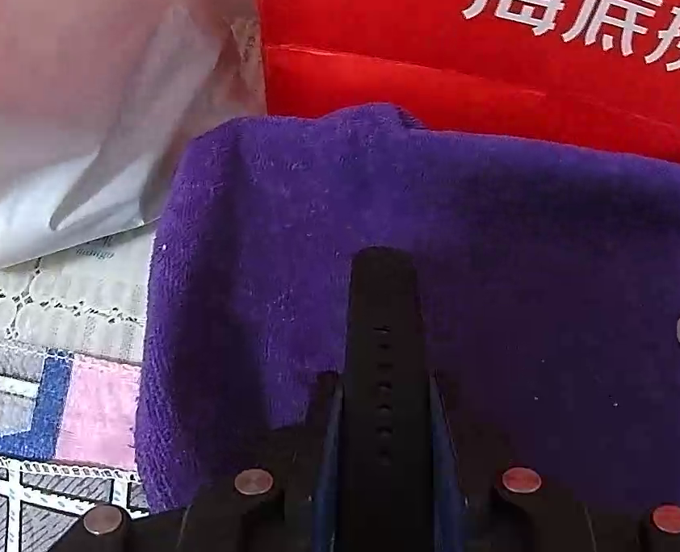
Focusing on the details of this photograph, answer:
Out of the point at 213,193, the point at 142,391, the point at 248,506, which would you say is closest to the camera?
the point at 248,506

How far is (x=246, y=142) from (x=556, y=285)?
4.75 inches

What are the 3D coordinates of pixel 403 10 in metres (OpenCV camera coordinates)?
(0.018, -0.081, 0.136)

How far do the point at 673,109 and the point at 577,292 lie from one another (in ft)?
0.27

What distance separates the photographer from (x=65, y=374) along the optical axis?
14.9cm

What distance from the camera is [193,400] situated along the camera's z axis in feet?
0.40

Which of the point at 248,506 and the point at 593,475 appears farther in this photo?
the point at 593,475

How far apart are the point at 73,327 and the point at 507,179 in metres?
0.16

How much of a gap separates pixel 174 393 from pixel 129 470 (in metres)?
0.04

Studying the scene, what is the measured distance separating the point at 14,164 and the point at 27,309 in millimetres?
63

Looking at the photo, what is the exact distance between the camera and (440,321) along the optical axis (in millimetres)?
164

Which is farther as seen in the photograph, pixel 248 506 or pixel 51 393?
pixel 51 393

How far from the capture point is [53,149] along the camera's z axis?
124 millimetres

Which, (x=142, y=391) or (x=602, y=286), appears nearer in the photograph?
(x=142, y=391)

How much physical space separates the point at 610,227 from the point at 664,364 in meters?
0.06

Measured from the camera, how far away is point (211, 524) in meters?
0.07

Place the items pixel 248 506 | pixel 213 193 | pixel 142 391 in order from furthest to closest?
1. pixel 213 193
2. pixel 142 391
3. pixel 248 506

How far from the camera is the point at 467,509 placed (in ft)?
0.23

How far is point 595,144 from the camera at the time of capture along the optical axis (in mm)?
172

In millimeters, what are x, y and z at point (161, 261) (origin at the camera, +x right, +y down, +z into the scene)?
(-50, -4, 133)

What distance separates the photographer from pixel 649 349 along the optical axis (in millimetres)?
164

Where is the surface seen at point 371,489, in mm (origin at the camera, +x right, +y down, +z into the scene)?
(5, 41, 88)

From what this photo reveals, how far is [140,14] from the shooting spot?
0.12 meters
